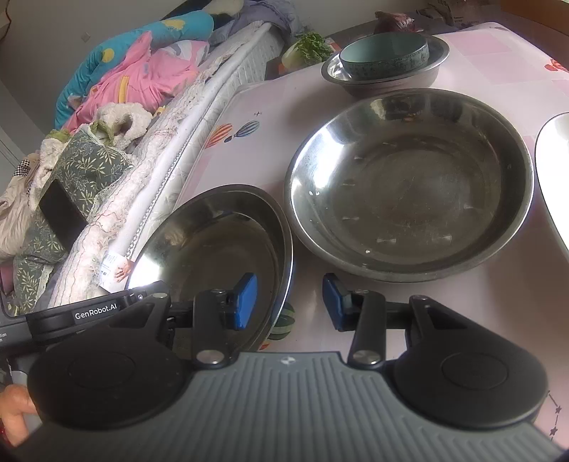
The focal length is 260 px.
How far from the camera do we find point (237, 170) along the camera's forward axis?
0.341m

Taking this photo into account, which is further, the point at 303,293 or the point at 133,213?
the point at 133,213

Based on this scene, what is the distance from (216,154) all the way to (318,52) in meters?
0.336

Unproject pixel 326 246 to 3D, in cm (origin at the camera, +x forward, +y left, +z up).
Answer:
(17.3, -2.5, -1.9)

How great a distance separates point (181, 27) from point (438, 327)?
125.8cm

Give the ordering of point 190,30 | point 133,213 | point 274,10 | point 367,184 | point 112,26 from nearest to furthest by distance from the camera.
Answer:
point 367,184, point 133,213, point 190,30, point 274,10, point 112,26

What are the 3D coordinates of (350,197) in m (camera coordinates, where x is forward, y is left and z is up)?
(0.222, -0.053, 0.016)

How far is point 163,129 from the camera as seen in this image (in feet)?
1.643

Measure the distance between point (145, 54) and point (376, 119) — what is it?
0.897 metres

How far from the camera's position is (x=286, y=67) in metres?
0.557

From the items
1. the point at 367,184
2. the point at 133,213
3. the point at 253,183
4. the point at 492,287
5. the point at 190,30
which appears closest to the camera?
the point at 492,287

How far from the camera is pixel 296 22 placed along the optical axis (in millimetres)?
1221

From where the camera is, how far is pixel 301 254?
213 millimetres

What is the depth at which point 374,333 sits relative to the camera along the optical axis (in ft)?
0.216

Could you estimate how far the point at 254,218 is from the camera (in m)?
0.219

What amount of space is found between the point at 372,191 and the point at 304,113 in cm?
19.0

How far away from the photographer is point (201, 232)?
24.0 cm

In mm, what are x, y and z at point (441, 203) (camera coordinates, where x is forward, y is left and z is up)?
(179, -117, 11)

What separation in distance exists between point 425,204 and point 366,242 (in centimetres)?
5.5

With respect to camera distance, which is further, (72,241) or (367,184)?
(72,241)

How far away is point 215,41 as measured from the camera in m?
1.142

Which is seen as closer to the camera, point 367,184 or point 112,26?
point 367,184

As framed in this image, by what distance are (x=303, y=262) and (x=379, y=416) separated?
0.560 ft
